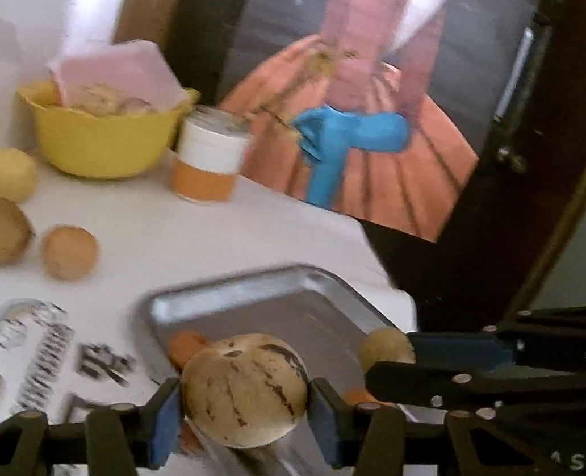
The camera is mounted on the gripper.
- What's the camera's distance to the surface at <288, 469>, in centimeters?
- Close to 21.6 centimeters.
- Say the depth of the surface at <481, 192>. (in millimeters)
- 964 millimeters.
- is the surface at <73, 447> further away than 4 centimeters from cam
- yes
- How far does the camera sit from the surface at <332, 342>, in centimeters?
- That's 34.0 centimeters.
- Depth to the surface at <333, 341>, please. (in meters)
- It's 0.342 meters away.
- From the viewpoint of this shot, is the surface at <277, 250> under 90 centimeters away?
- yes
